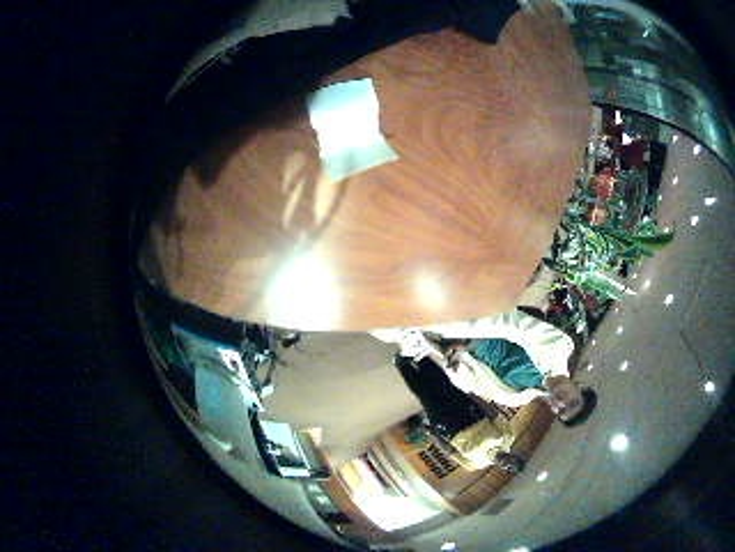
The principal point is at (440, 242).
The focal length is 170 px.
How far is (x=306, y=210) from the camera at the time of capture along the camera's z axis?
7.7cm

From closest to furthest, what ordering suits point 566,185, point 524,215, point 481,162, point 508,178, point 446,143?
1. point 446,143
2. point 481,162
3. point 508,178
4. point 524,215
5. point 566,185

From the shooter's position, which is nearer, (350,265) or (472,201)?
(350,265)

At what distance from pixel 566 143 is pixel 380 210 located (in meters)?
0.33

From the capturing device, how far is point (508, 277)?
272 mm

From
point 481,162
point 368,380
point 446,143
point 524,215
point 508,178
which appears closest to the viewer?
point 446,143

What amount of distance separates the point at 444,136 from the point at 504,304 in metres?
0.31

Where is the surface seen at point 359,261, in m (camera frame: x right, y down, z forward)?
(-0.054, 0.012, 0.108)

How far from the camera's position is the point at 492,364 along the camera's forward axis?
0.63 meters

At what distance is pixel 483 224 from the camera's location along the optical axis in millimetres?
172

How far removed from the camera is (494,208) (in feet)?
0.57

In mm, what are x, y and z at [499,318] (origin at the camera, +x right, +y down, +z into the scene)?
(209, 268, 564)

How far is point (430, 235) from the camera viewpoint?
5.38 inches

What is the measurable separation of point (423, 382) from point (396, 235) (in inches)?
67.98

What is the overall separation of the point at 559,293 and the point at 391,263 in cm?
625.6

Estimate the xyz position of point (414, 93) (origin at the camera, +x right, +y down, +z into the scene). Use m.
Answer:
(-0.016, -0.090, 0.082)

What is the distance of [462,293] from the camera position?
202mm

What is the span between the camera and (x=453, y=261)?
16.7 centimetres

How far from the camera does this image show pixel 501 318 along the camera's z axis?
1.858ft

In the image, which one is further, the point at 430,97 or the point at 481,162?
the point at 481,162

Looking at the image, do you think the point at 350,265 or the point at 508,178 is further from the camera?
the point at 508,178

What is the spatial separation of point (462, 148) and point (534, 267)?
1.046ft

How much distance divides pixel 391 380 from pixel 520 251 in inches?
81.77
